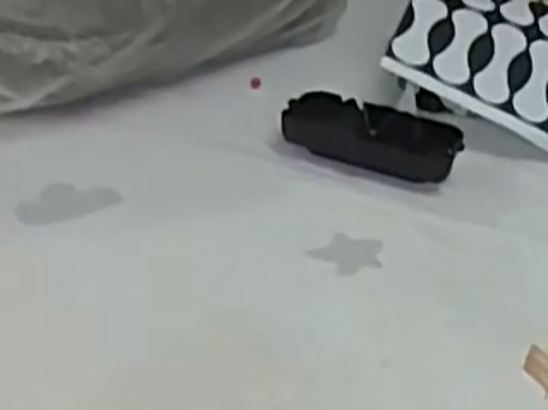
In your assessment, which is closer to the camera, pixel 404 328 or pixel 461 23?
pixel 404 328

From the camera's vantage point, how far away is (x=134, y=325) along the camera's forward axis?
47.2cm

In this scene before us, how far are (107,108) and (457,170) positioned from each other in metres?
0.223

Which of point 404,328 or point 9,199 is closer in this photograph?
point 404,328

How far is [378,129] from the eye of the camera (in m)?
0.604

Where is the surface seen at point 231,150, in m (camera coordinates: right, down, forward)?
(-0.026, -0.034, 0.610)

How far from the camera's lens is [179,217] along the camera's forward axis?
1.839 ft

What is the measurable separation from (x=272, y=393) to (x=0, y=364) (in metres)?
0.115

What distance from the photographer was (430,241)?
1.801 ft

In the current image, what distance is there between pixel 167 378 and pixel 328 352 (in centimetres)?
7.7

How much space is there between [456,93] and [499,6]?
0.111m

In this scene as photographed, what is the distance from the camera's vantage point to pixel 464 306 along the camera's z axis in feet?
1.644

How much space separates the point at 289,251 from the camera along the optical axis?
0.534m

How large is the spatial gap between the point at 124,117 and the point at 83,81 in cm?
4.0

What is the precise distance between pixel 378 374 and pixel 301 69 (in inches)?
14.70

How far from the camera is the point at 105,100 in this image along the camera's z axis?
24.91 inches

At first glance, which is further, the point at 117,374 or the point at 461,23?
the point at 461,23

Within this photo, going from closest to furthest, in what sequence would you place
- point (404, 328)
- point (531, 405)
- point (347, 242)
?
1. point (531, 405)
2. point (404, 328)
3. point (347, 242)

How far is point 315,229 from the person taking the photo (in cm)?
54.9

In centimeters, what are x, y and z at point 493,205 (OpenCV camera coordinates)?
(13.1, 0.0, 58.4)

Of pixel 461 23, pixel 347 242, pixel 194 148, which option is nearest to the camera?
pixel 347 242

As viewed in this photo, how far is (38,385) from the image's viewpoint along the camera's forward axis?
0.427 m

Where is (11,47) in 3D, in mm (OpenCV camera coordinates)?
(-148, -90, 574)
